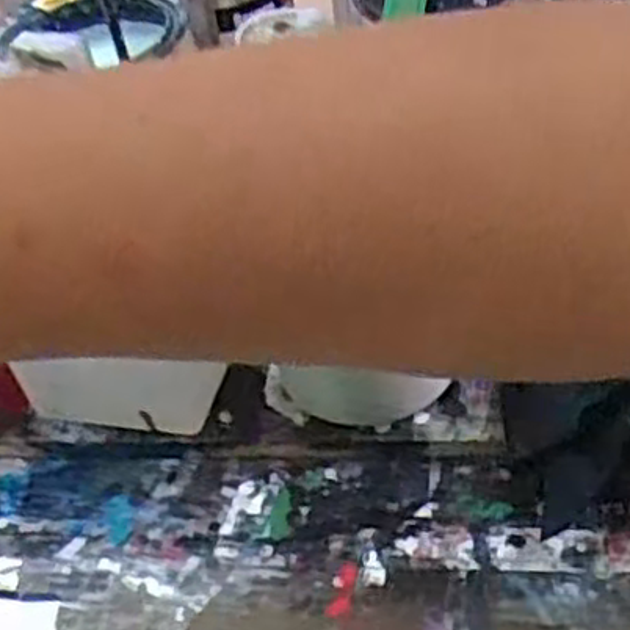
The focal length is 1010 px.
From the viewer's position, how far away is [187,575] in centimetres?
51.5

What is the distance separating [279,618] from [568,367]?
28.7 centimetres

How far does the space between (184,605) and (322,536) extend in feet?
0.236

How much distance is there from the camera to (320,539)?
0.514 meters

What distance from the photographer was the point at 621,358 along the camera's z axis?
24.6 cm

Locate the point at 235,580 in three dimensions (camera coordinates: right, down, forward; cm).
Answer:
(-3.6, 12.9, 51.0)

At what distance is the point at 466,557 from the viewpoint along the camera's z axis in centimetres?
49.5

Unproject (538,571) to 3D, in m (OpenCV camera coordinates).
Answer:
(0.109, 0.124, 0.485)

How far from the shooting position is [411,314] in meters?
0.241

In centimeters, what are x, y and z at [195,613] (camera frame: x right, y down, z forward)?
(-5.5, 14.2, 50.2)

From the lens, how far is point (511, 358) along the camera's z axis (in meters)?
0.245

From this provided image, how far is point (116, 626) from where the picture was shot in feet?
1.652

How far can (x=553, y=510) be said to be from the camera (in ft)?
1.636

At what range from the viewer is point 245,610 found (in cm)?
50.0
